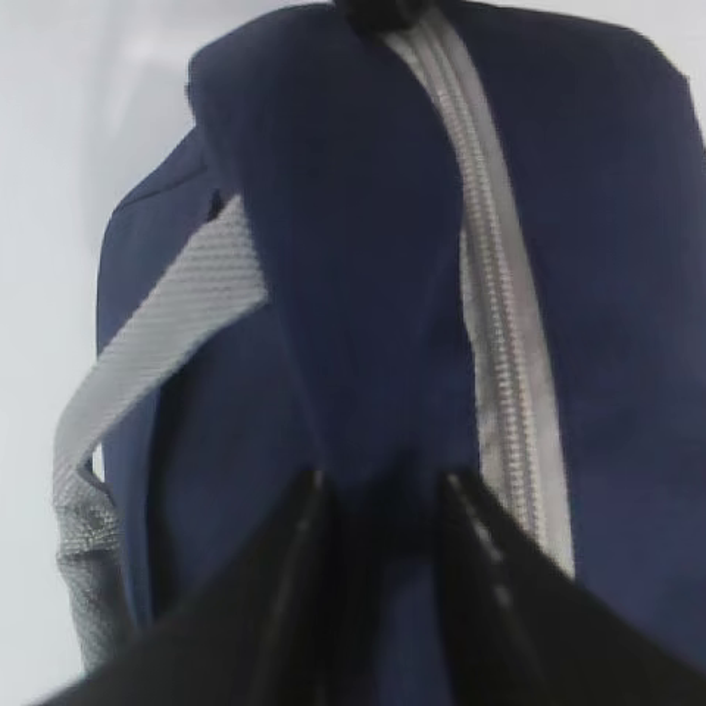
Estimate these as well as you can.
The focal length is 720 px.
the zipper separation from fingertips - 0.041 metres
